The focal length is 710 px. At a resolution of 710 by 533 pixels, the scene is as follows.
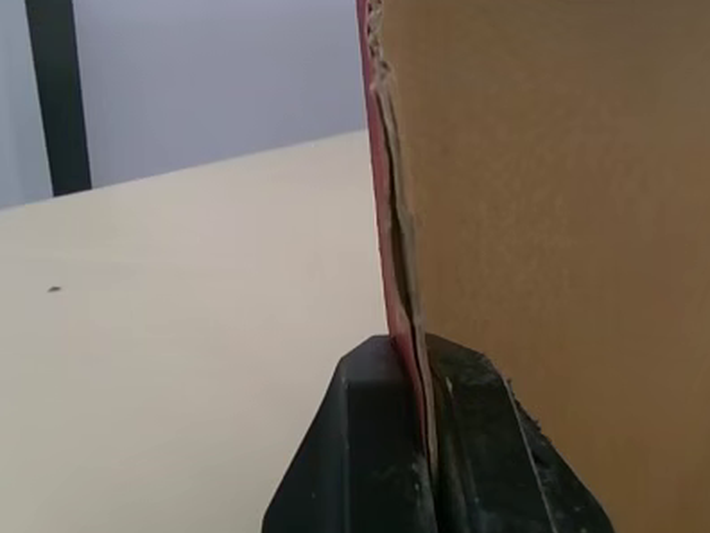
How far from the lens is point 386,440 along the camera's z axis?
0.219 ft

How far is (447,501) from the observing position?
0.064 metres

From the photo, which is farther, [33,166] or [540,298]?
[33,166]

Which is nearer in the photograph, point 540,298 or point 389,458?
point 389,458

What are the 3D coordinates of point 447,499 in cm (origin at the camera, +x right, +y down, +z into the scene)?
(0.8, 2.1, 6.4)

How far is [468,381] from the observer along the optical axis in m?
0.074

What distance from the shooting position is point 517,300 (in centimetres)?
12.4

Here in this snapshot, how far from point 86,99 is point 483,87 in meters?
0.635

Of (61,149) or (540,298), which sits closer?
(540,298)

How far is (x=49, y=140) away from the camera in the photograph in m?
0.659

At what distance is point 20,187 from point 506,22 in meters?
0.631

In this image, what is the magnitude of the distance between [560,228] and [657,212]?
3.1 centimetres

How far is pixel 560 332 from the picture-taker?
0.431ft

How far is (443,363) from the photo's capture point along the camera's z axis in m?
0.077

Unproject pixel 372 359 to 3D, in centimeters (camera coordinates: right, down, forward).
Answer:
(0.2, 1.0, 7.8)

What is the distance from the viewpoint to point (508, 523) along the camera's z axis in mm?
60

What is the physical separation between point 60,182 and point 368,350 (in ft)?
2.198

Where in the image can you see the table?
(38,453)
